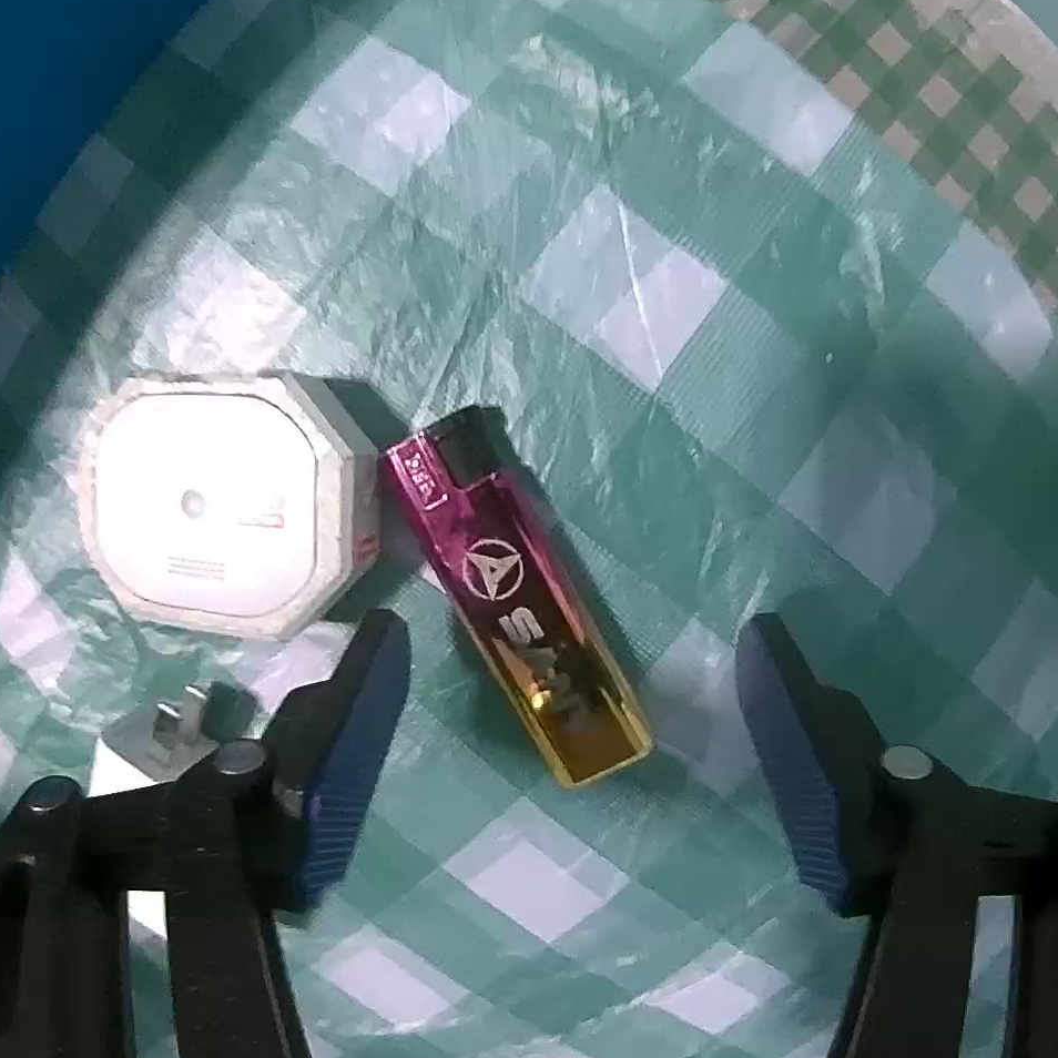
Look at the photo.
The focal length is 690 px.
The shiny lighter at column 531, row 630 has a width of 2 centimetres.
